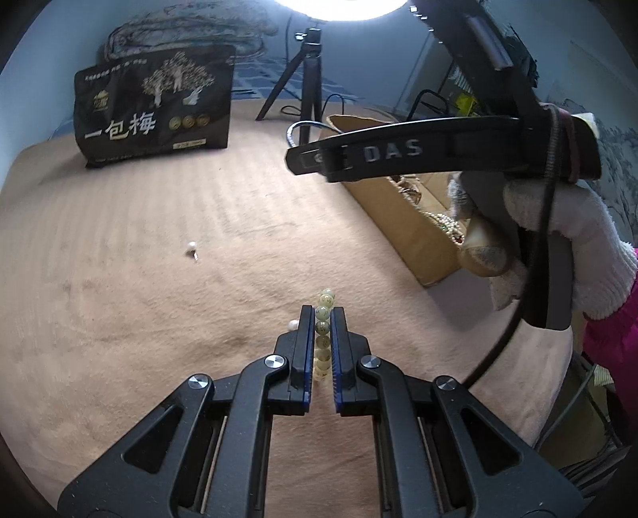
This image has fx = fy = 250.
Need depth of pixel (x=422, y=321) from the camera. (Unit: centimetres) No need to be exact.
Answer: 21 centimeters.
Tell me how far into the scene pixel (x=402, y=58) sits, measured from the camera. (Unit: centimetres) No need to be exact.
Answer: I'd say 146 centimeters.
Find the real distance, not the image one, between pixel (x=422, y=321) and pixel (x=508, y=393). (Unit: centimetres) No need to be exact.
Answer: I get 15 centimeters.
